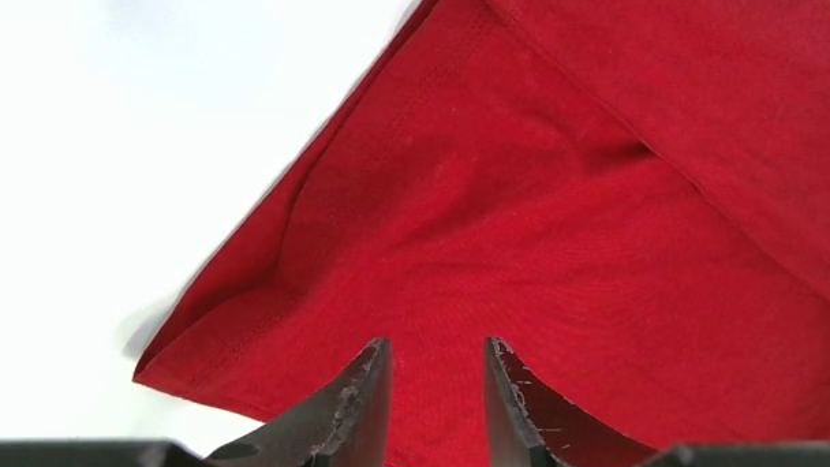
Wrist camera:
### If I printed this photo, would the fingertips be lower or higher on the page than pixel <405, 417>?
Higher.

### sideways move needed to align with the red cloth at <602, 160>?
Right 8.9 centimeters.

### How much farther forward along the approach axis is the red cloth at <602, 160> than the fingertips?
14.5 centimeters.

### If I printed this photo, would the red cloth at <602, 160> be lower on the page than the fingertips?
No.

